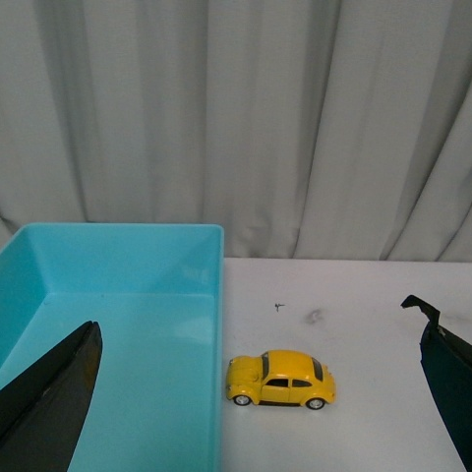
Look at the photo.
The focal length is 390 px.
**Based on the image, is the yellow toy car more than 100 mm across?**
Nope

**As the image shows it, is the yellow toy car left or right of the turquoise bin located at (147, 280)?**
Right

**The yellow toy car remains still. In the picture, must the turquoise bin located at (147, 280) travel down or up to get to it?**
Down

